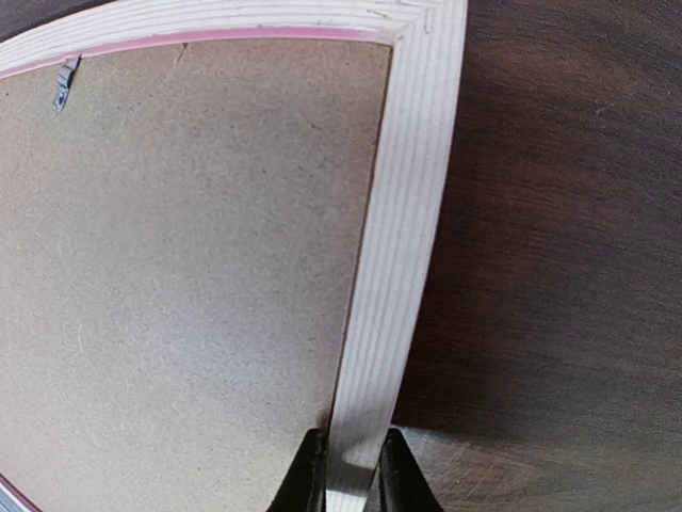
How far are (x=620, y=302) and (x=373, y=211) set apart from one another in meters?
0.074

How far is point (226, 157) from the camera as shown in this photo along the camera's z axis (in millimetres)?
87

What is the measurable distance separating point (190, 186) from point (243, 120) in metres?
0.023

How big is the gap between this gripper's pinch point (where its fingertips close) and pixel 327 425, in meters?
0.010

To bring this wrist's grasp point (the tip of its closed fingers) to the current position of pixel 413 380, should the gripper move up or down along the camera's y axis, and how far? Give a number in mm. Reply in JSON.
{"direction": "up", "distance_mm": 20}

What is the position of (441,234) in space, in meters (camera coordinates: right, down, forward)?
(0.023, -0.005, 0.086)

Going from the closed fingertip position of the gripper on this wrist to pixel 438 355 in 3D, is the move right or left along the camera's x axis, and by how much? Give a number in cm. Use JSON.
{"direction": "right", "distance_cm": 2.3}

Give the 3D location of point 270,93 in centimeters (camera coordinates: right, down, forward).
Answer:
(-1.9, -4.0, 8.3)

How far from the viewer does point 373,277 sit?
8.2 centimetres

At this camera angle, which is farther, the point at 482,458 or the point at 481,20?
the point at 482,458

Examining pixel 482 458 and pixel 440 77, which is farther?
pixel 482 458

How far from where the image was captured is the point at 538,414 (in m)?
0.090

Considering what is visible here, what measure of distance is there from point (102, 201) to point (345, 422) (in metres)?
0.096

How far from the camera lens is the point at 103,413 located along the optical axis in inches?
4.28

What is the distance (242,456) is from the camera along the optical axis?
10.1 cm

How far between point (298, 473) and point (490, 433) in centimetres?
6.0

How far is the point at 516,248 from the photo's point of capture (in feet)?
0.274

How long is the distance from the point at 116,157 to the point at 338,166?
6.7 centimetres

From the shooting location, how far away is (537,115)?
77 mm

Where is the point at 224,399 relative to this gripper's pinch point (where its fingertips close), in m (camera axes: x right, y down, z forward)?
(-0.038, -0.011, 0.006)

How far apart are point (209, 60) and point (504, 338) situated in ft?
0.355

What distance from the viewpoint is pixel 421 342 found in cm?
9.2

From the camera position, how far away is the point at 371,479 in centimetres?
9.0

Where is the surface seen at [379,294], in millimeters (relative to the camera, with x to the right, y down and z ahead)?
(8, 9, 82)
